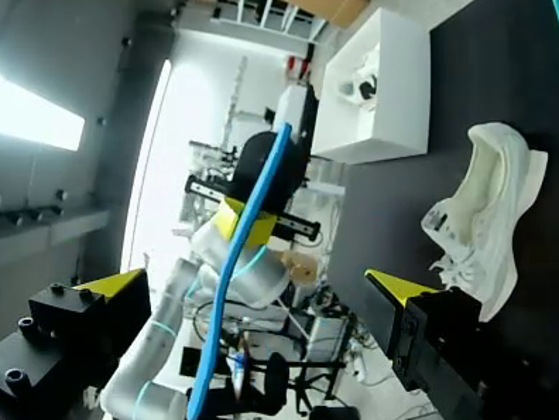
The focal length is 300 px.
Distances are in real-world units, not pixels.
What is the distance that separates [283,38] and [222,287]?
17.853 ft

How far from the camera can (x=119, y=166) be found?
454.2 cm

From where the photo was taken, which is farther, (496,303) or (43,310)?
(496,303)

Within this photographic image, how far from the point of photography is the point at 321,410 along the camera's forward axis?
5.479 ft

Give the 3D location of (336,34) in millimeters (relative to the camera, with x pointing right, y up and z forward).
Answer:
(864, 2459, 3687)

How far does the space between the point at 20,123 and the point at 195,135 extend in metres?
3.572

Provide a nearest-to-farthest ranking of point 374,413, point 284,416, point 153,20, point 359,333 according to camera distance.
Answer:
point 374,413
point 359,333
point 284,416
point 153,20

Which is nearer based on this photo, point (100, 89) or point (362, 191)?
point (362, 191)

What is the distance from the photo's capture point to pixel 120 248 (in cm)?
472.8

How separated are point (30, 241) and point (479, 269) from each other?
11.245 ft

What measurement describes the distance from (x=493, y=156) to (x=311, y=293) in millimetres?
2408

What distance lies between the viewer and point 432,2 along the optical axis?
5.154 ft

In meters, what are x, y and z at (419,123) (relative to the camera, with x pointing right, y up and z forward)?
(0.292, 0.167, 0.548)

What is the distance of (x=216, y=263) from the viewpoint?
1.604 feet

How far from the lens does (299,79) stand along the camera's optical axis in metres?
4.937

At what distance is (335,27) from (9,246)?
16.172ft

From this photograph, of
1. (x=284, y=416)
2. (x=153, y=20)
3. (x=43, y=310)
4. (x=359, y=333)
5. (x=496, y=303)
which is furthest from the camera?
(x=153, y=20)

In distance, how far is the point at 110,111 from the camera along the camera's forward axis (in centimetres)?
435.5

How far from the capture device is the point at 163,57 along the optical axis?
4.439m

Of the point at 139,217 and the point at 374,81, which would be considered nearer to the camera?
the point at 374,81

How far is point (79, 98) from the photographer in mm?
3241

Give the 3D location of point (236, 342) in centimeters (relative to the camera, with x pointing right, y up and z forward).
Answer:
(-33.2, -110.3, 227.9)

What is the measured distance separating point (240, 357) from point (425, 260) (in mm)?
1779
